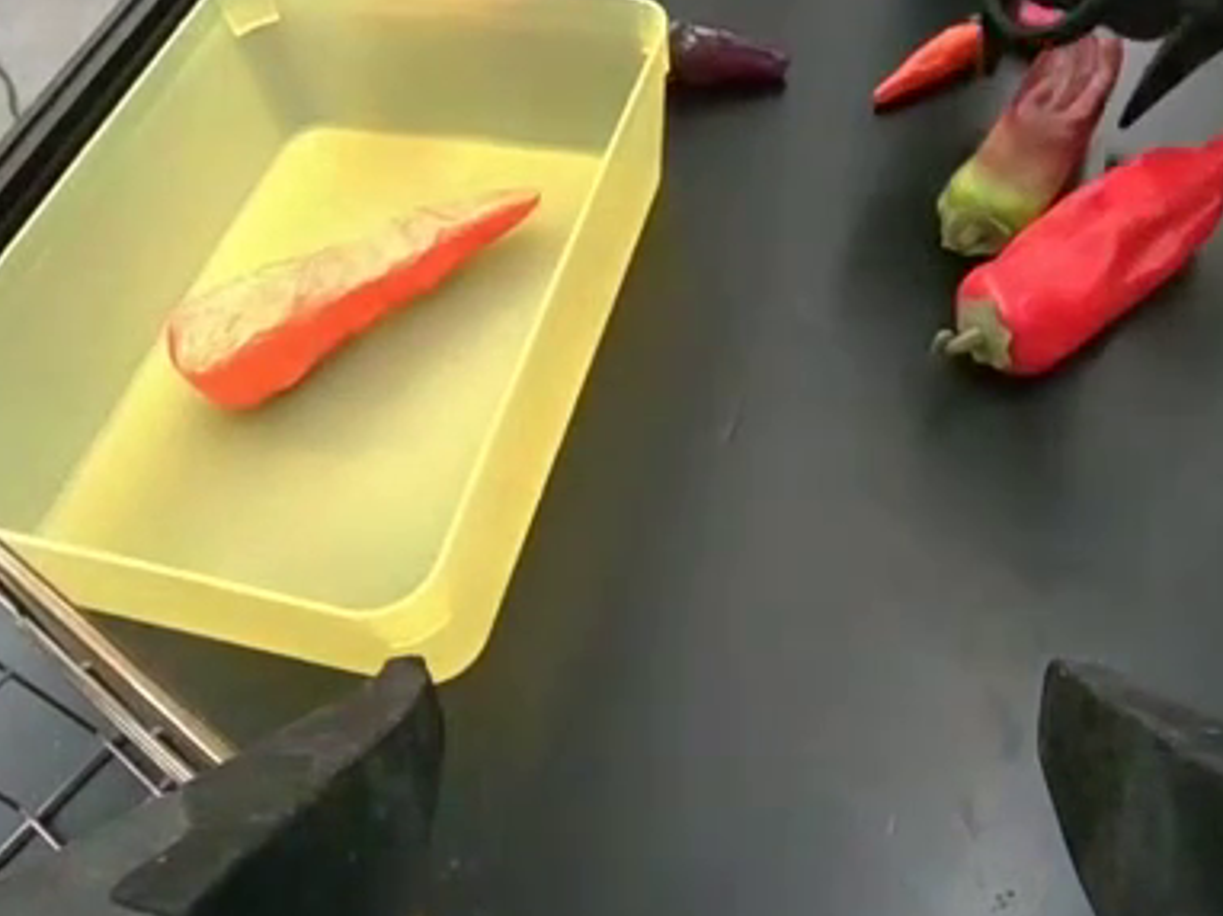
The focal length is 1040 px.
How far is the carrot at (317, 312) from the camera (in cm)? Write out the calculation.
Physical span ≈ 11.9 cm
Edge pixels: (178, 368), (487, 245)
Span in the image = √((487 - 178)² + (368 - 245)²) = 333 px
Depth = focal length × physical span / span in the image = 1040 × 11.9 / 333 = 37.2 cm
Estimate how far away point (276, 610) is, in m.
0.270
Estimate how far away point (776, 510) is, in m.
0.335
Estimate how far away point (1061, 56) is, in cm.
38.8
